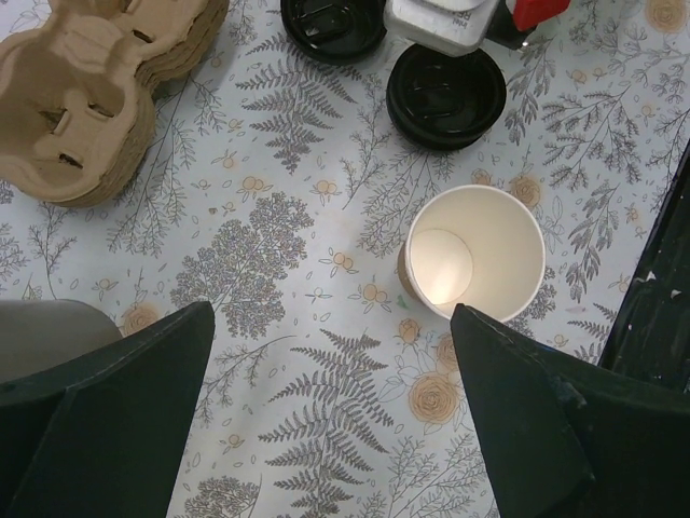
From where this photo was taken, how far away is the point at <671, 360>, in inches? 13.9 inches
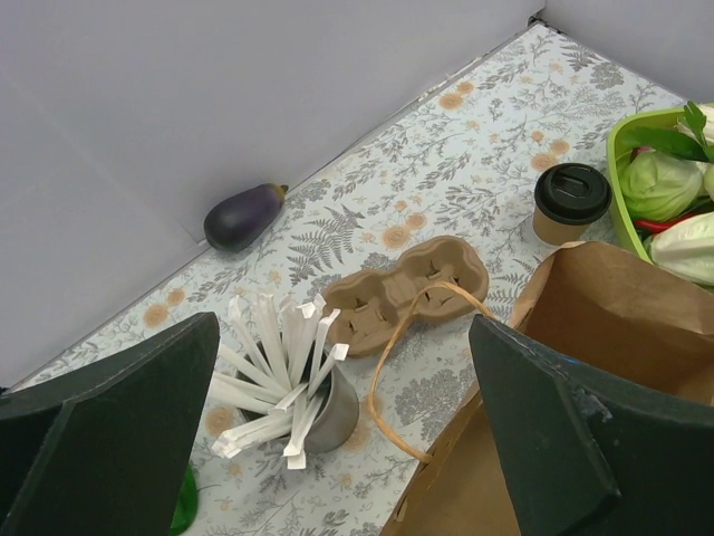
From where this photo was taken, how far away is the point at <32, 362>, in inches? 26.1 inches
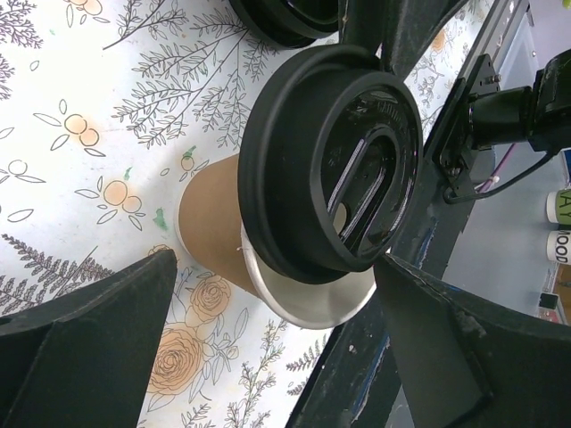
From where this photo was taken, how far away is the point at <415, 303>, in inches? 4.2 inches
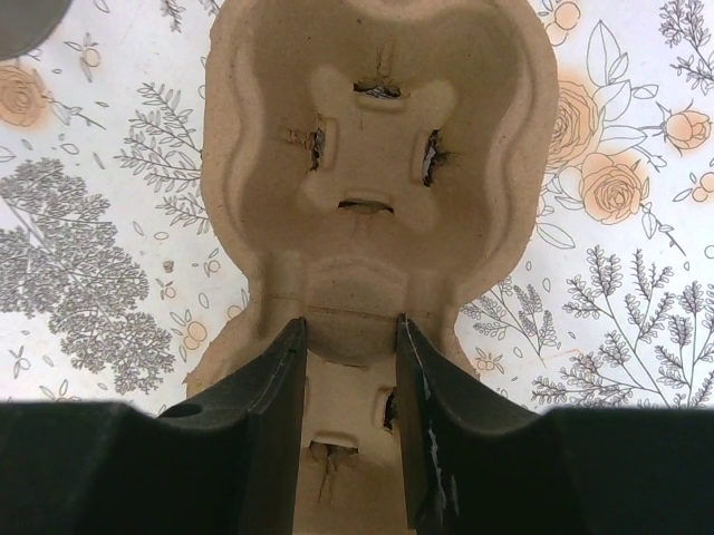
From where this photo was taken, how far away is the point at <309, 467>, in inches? 6.9 inches
